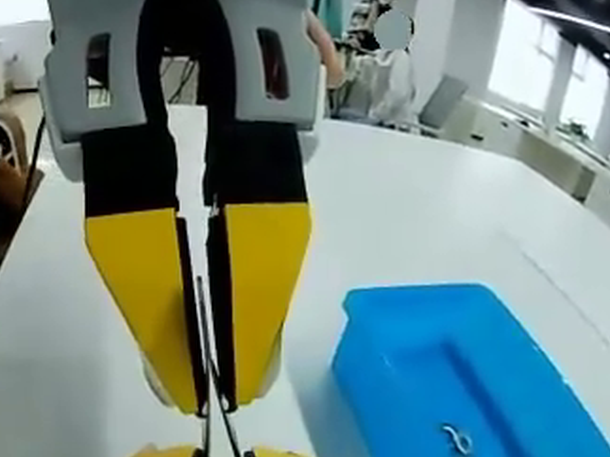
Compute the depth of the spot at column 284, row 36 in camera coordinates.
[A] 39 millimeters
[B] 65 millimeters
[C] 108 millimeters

C

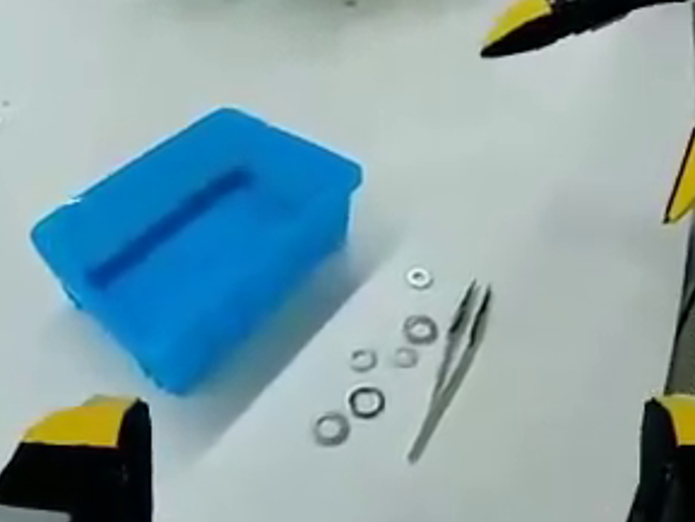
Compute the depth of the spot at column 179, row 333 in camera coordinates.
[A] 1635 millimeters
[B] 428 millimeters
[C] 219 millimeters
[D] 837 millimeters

C

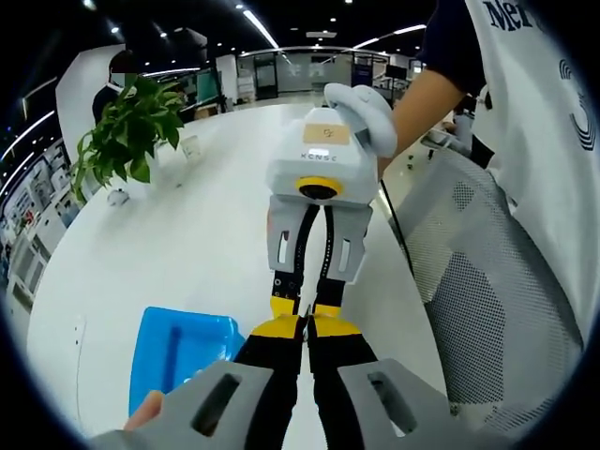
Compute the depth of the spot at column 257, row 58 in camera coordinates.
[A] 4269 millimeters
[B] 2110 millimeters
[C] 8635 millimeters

A

